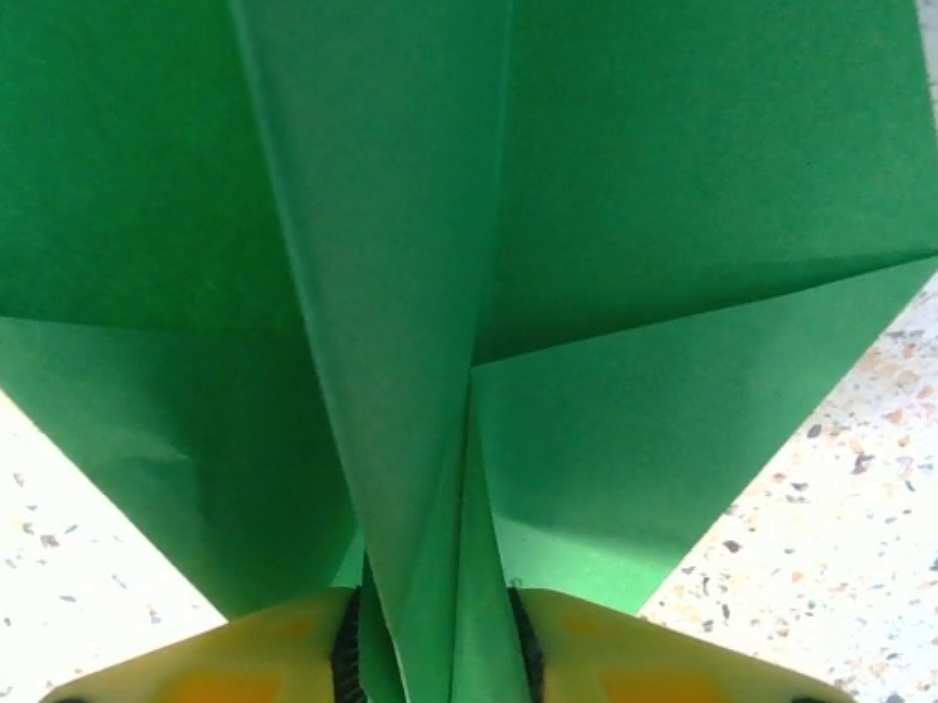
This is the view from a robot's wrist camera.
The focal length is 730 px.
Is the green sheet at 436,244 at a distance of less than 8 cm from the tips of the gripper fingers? Yes.
